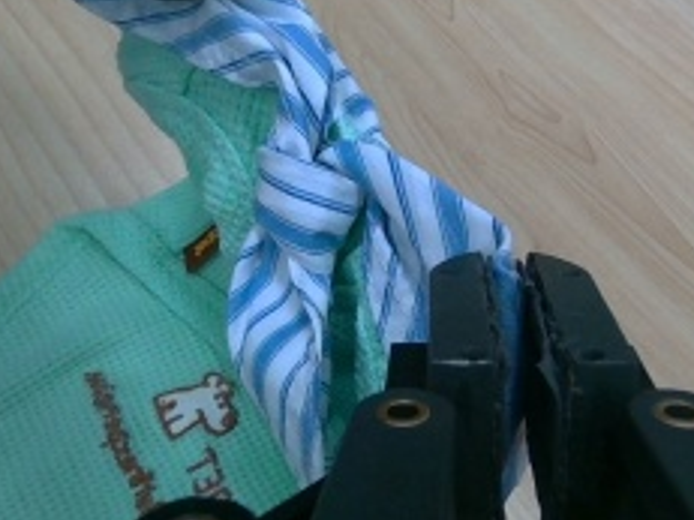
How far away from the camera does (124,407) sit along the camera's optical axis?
0.699 feet

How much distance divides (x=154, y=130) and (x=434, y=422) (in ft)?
0.760

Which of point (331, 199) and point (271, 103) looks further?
point (271, 103)

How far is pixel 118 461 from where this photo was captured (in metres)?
0.205

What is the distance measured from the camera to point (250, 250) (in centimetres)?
11.6

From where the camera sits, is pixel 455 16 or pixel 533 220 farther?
pixel 455 16

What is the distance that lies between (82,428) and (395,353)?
0.158 meters

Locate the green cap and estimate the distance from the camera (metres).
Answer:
[40,404], 0.214 metres

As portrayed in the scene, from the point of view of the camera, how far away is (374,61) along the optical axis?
291 millimetres

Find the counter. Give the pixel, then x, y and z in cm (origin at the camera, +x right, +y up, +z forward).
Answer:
[656, 88], at (14.4, 8.0, 28.7)

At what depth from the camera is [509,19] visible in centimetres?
30.7

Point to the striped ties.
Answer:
(316, 190)

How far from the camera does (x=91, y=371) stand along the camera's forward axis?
0.219 metres

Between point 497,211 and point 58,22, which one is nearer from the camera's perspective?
point 497,211

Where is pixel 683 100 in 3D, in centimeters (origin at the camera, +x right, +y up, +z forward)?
(15.6, 7.4, 28.3)

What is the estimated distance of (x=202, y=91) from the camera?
15.4 cm

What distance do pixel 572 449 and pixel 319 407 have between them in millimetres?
41

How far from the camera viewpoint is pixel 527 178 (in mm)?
261

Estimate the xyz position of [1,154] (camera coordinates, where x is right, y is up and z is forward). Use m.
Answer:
(-0.126, 0.039, 0.264)

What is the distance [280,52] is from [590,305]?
0.080 metres
